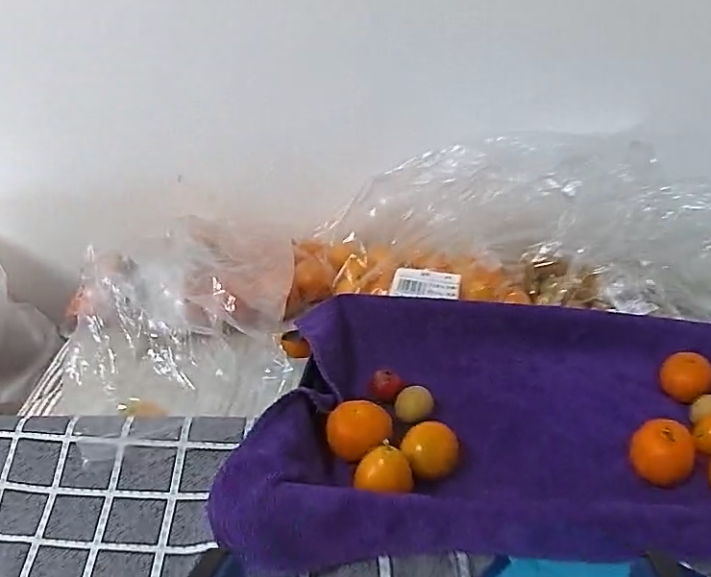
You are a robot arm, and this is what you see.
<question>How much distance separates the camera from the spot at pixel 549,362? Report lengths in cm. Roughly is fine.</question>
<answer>43 centimeters</answer>
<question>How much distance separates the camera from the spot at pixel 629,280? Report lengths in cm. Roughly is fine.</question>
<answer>46 centimeters</answer>
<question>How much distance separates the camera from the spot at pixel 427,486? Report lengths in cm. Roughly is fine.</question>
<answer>32 centimeters</answer>
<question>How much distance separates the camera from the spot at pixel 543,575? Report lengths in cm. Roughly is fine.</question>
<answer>27 centimeters</answer>
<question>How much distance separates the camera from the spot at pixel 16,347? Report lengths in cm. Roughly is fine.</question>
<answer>55 centimeters</answer>
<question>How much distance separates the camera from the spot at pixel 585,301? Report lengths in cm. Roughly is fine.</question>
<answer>46 centimeters</answer>
